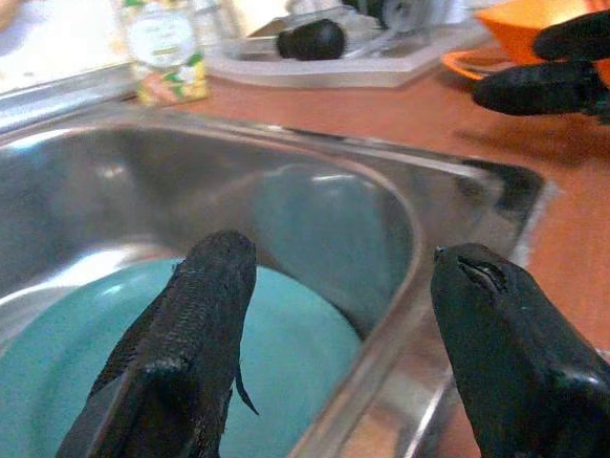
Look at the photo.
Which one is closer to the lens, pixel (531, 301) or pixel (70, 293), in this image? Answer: Between pixel (531, 301) and pixel (70, 293), the one more in the foreground is pixel (531, 301).
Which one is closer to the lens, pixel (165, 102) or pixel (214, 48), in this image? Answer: Between pixel (165, 102) and pixel (214, 48), the one more in the foreground is pixel (165, 102).
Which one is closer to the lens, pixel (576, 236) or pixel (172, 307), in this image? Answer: Between pixel (576, 236) and pixel (172, 307), the one more in the foreground is pixel (172, 307).
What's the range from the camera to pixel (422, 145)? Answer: Pixel (422, 145) appears at a camera distance of 298mm.
